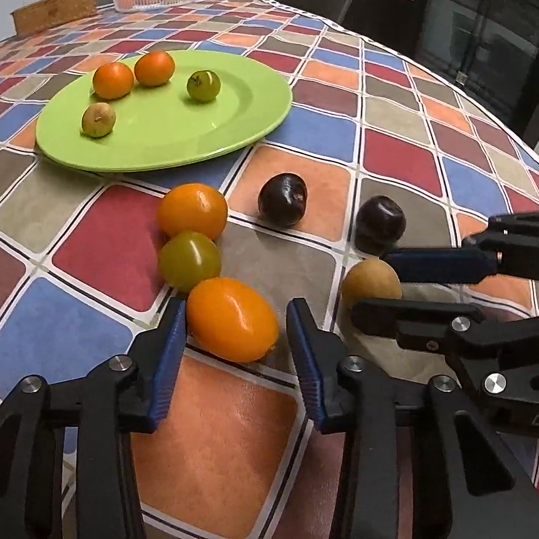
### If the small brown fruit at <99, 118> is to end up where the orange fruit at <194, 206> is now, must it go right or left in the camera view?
Right

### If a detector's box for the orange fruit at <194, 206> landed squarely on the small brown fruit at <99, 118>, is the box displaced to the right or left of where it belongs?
Left

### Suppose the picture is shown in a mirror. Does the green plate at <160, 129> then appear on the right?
Yes

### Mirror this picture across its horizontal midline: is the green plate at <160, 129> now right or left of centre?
Left

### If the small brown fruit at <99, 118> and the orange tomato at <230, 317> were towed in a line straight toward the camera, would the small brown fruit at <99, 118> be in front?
No

